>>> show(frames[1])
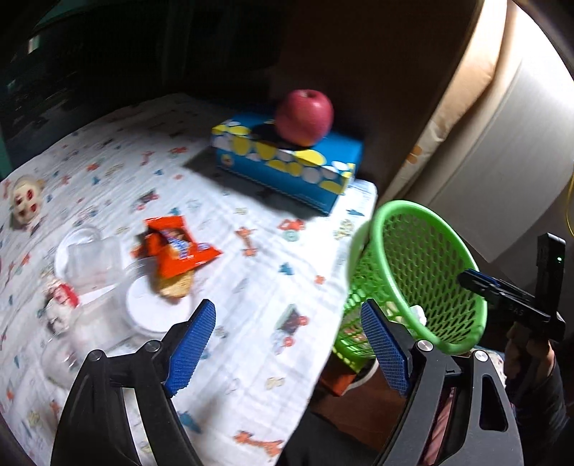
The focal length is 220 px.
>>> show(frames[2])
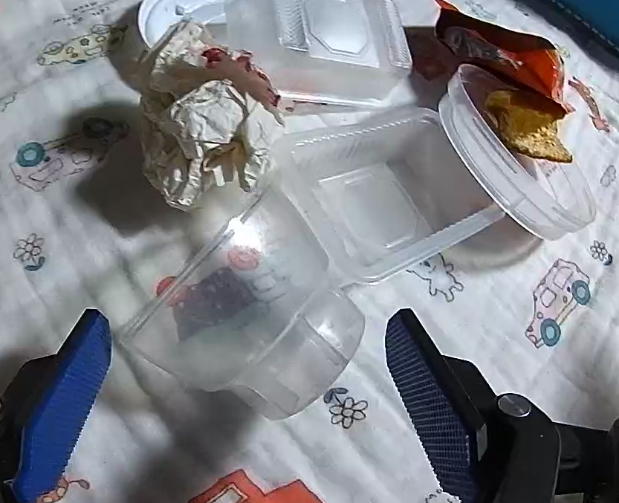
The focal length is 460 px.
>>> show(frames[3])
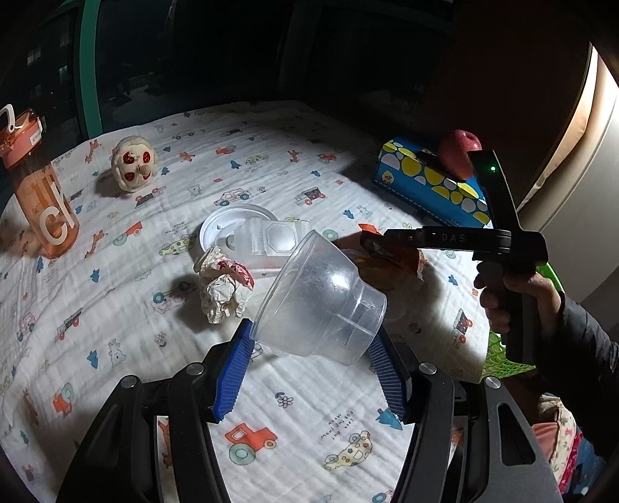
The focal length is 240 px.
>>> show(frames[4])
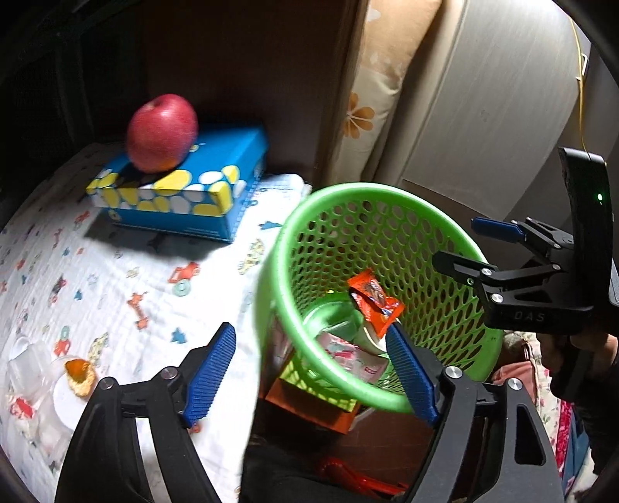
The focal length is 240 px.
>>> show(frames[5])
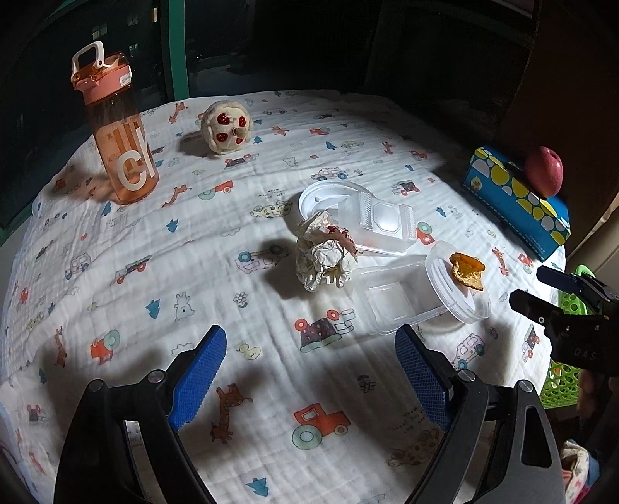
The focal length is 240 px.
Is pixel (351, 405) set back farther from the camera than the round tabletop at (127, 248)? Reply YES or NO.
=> NO
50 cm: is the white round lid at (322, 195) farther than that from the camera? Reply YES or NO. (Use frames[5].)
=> NO
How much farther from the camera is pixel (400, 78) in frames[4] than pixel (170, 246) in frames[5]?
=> 18.7 cm
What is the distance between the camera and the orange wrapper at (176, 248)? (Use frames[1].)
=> 21.0 cm
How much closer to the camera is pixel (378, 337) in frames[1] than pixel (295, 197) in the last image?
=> 19.9 cm
